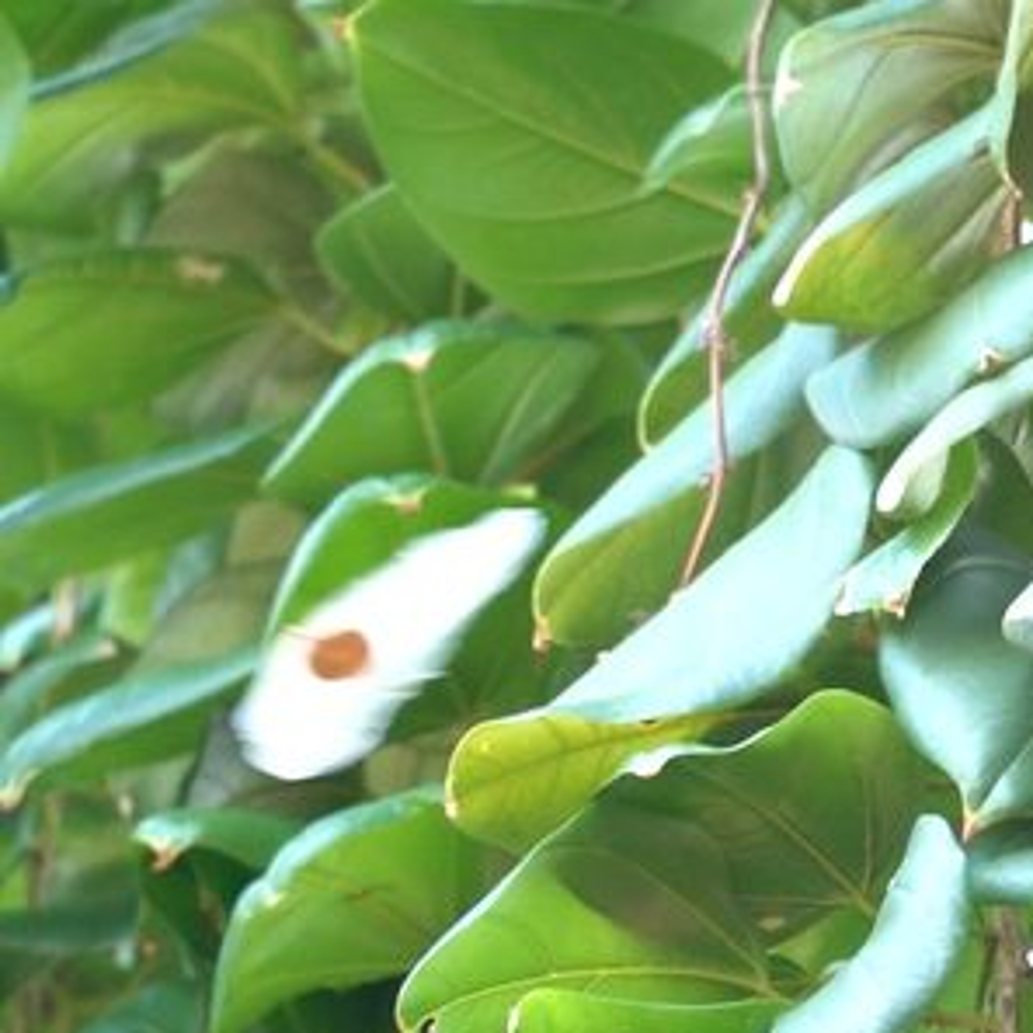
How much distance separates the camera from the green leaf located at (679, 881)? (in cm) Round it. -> 173 cm
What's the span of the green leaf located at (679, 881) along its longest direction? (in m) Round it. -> 0.16 m
